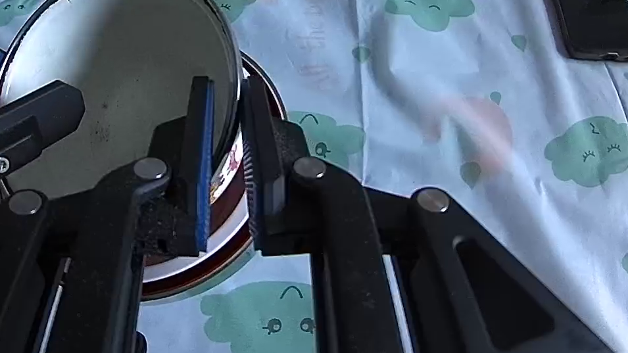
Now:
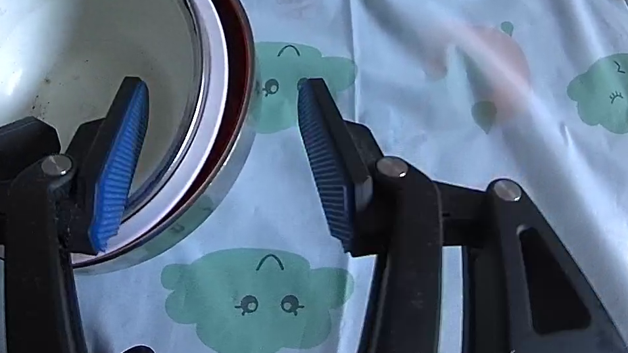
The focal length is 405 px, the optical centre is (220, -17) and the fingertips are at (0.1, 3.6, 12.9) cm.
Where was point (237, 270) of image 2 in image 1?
[264, 298]
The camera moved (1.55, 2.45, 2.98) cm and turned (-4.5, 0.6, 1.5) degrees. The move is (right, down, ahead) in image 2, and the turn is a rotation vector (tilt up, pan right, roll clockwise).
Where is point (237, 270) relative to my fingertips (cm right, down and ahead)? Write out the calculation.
Match in image 1: (264, 298)
Lens distortion: too large to triangulate
Estimated depth ≈ 12.0 cm
Right of the camera ≈ 0.6 cm
Down from the camera ≈ 10.4 cm
From the fingertips = (right, down, depth) - fingertips = (0.6, 10.4, 12.0) - (0.1, 3.6, 12.9) = (0.5, 6.8, -0.9) cm
Is that point where the fingertips would close? no
